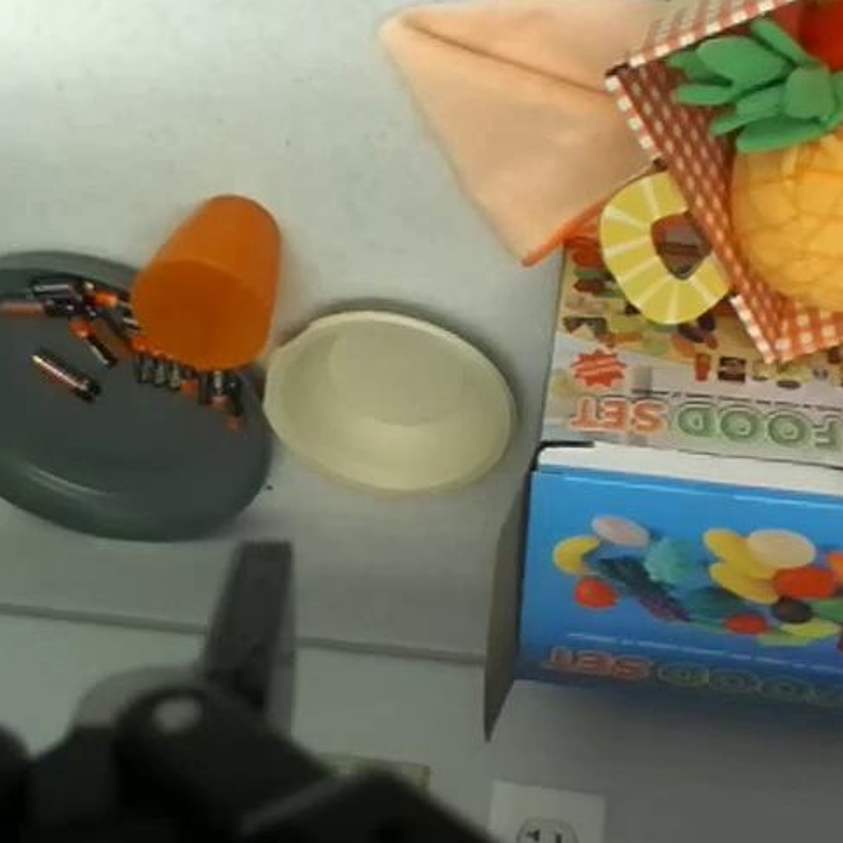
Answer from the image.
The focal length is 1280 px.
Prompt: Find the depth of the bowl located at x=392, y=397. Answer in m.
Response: Roughly 0.826 meters from the viewpoint.

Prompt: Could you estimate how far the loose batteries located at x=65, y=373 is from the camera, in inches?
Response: 33.5 inches from the camera.

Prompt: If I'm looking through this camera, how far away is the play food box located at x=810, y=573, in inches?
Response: It's 24.1 inches away.

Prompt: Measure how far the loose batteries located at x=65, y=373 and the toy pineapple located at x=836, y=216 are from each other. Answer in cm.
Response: Around 50.9 centimeters, point to point.

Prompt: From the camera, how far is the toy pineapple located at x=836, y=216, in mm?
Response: It's about 546 millimeters away.

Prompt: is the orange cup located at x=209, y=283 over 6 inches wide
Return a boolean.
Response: false

